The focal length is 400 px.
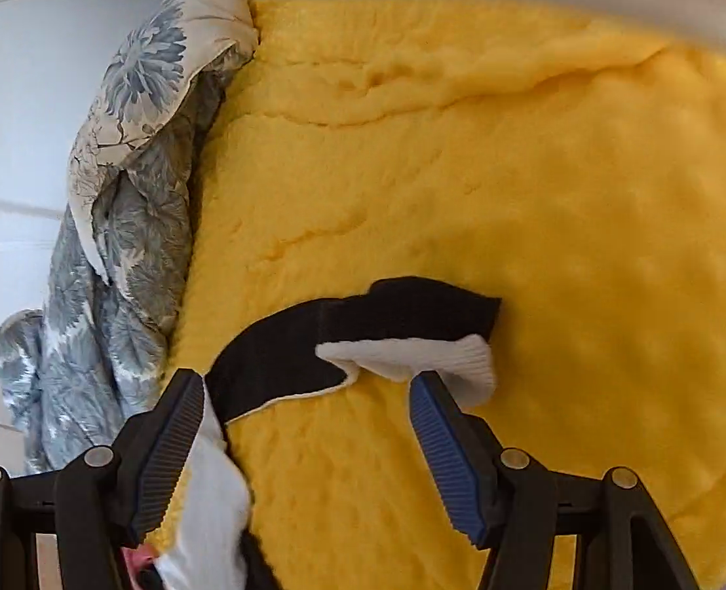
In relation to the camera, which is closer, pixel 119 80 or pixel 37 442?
pixel 119 80

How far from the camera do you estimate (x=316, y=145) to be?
10.43 inches

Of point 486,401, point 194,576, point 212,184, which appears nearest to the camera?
point 486,401

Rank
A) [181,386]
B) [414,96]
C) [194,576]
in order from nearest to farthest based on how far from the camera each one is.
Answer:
[181,386] → [414,96] → [194,576]

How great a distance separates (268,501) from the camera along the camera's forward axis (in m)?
0.279

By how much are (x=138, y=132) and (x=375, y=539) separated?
20.05 inches

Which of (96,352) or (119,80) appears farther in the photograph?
(96,352)

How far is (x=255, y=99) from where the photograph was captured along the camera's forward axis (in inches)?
15.62

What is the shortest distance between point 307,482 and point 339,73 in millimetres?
263

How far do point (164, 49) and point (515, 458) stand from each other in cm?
49.2

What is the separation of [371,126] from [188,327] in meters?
0.431

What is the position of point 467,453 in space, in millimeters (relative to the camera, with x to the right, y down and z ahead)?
(23, 34, 80)

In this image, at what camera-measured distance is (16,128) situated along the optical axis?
78.1cm

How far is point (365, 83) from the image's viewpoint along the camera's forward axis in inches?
8.01

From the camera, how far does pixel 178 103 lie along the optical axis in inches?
16.14

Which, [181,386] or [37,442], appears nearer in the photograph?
[181,386]

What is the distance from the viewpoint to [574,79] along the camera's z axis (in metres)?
0.102

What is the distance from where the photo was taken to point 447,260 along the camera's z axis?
15.3cm

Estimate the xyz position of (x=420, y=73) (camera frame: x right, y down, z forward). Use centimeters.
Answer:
(2.8, -9.7, 15.7)

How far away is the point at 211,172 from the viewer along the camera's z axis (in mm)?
518

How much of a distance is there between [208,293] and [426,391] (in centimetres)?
42.1

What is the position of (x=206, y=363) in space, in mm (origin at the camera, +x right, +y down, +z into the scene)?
(-183, 83, 446)

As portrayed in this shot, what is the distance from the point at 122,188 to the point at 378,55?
0.486m
